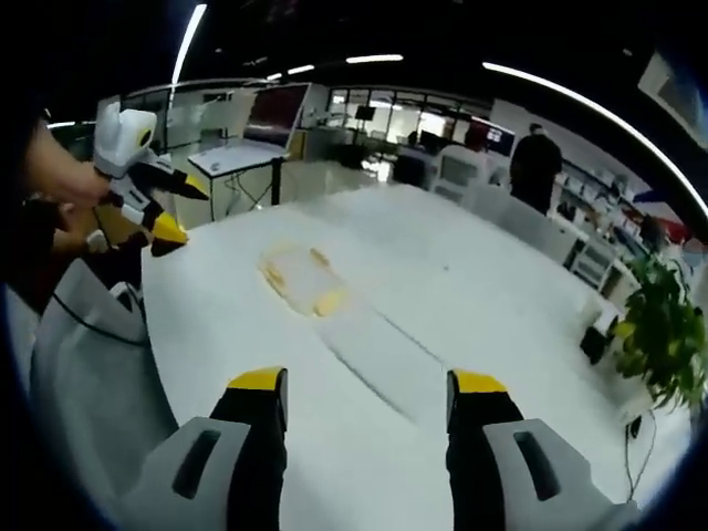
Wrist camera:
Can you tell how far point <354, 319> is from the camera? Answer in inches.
14.4 inches.
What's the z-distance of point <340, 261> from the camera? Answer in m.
0.486 metres.
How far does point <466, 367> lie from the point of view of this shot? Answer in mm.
315 millimetres.
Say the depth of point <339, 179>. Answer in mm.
3708 millimetres.
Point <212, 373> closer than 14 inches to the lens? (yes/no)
Yes.
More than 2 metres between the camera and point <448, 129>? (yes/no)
Yes.
